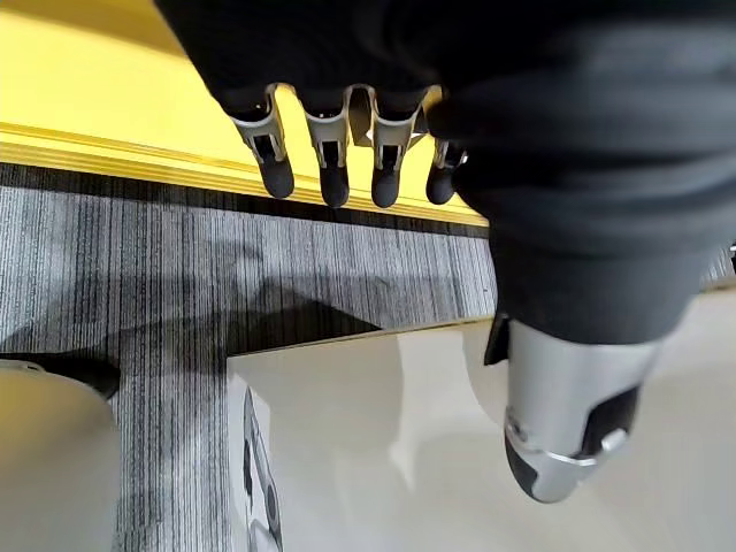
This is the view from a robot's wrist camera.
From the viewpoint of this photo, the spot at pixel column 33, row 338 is 46.5 centimeters away.
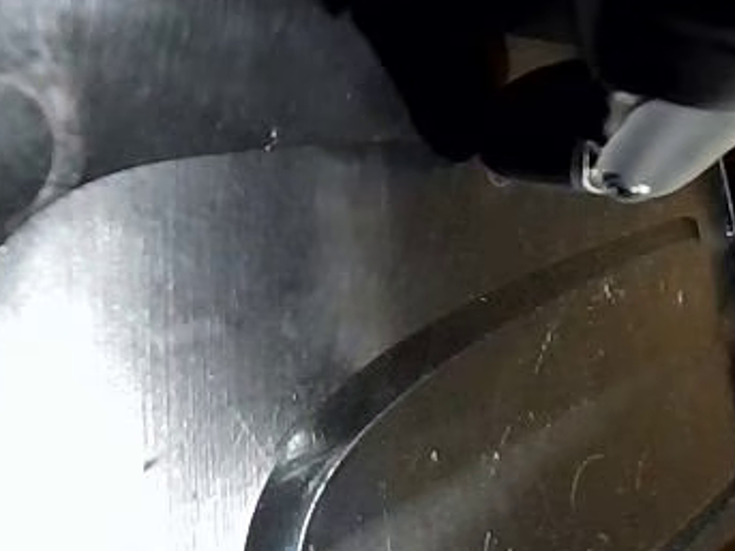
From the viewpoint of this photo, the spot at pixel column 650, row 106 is 8.8 centimeters away.
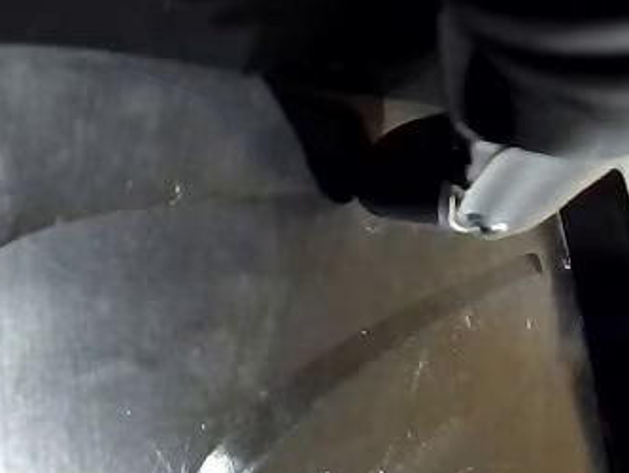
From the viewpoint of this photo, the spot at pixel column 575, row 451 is 20.4 centimeters away.
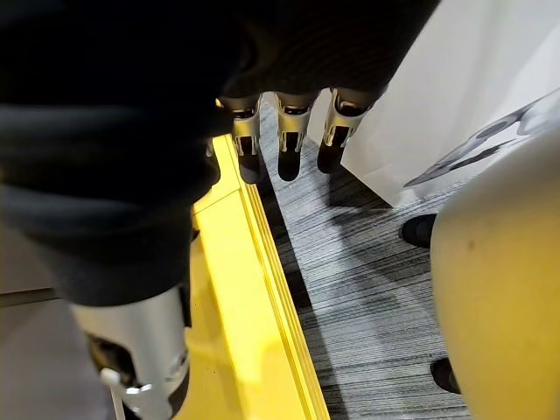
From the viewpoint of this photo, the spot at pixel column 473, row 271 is 11.7 centimeters away.
